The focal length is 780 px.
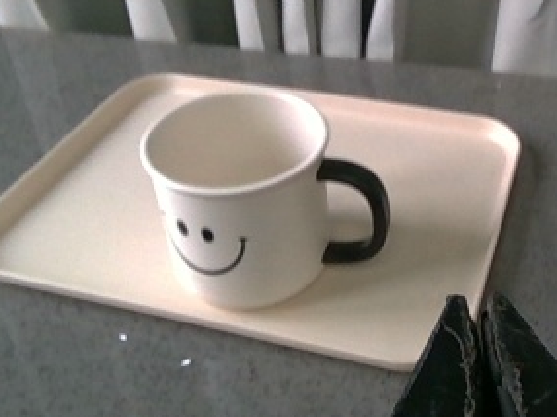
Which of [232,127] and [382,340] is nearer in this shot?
[382,340]

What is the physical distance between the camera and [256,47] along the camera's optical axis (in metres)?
0.676

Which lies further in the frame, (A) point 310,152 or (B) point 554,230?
(B) point 554,230

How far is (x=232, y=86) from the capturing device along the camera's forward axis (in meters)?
0.605

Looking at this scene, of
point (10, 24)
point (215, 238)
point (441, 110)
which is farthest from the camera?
point (10, 24)

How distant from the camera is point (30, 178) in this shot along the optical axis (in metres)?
0.533

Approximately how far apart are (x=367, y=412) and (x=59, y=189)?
0.269m

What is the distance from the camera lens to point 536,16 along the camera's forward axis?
21.73 inches

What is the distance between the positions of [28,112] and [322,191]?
1.026 feet

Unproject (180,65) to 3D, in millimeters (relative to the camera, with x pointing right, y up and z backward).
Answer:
(-80, 121, -665)

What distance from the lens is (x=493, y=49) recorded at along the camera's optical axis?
0.607m

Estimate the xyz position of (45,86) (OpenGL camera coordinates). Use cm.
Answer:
(-18.4, 9.9, -65.7)

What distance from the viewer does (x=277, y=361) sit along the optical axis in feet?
1.322

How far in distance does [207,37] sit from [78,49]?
0.360ft

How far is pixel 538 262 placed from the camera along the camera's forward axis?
1.420 ft

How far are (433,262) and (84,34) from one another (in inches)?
17.02

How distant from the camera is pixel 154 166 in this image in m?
0.395

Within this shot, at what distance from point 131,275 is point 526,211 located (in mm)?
237

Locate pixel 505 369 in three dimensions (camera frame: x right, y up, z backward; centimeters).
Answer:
(2.4, -1.7, -8.1)

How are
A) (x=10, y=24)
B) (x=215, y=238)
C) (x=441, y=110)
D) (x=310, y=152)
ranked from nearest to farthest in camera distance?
(x=215, y=238) → (x=310, y=152) → (x=441, y=110) → (x=10, y=24)

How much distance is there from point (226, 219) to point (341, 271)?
0.092 meters

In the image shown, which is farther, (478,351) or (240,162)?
(240,162)

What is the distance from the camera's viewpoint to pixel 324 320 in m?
0.418
